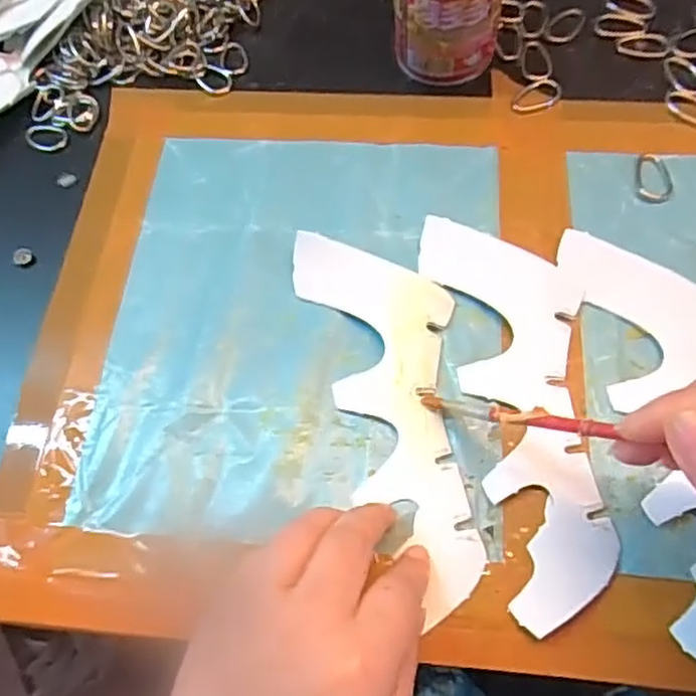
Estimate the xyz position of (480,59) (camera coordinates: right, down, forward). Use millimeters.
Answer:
(85, -184, 434)

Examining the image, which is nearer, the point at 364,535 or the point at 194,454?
the point at 364,535

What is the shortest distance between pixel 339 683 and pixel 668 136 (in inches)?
14.18

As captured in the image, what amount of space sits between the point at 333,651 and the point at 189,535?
0.381 feet

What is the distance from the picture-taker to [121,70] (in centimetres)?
46.3

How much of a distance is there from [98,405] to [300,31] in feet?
0.97

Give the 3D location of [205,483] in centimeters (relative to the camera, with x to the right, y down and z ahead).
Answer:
(-7.1, 6.8, 33.9)

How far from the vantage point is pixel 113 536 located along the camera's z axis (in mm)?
329

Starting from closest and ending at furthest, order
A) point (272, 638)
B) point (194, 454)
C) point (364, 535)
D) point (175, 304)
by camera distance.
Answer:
point (272, 638) → point (364, 535) → point (194, 454) → point (175, 304)

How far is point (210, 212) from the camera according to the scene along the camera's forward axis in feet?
1.35

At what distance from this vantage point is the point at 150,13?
0.46 meters

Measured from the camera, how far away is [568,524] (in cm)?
31.6

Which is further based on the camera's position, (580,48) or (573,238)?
(580,48)

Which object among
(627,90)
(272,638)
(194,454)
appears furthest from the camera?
(627,90)

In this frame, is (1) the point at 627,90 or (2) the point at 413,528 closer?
(2) the point at 413,528

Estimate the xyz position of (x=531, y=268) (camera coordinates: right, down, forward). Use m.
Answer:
(0.101, -0.044, 0.374)

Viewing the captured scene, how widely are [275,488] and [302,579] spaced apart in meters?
0.09

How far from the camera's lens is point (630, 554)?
1.018 feet

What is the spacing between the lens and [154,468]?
0.34 metres

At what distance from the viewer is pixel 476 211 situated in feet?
1.30

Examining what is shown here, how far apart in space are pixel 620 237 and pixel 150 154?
293 millimetres

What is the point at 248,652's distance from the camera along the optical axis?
9.53 inches

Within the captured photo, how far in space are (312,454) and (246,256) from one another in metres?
0.13
